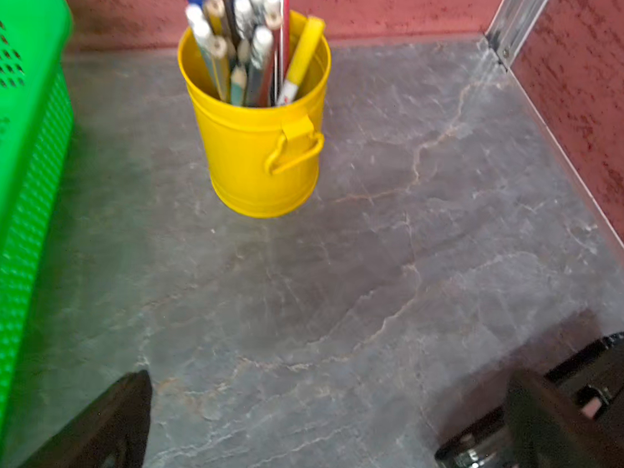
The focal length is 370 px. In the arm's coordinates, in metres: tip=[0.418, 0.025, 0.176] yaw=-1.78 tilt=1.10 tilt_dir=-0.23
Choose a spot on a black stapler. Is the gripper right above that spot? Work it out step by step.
Black stapler: at (603, 374)
Spot straight below the gripper: (308, 445)
Offset right in the picture ≈ 0.179 m
Offset up in the picture ≈ 0.036 m
Picture right, in the arm's axes = (cos(yaw), sin(yaw)) = (cos(-1.78), sin(-1.78)) = (-0.208, -0.978)
Picture up, in the arm's axes = (-sin(yaw), cos(yaw)) = (0.978, -0.208)
Move = offset right × picture right + offset up × picture up = 0.179 × (-0.208, -0.978) + 0.036 × (0.978, -0.208) = (-0.002, -0.183) m
Target = tip + move = (0.418, 0.025) + (-0.002, -0.183) = (0.416, -0.158) m
Distance to move = √((-0.002)² + (-0.183)²) = 0.183 m
Lined up (within 0.02 m)? 0.183 ≥ 0.02, so no
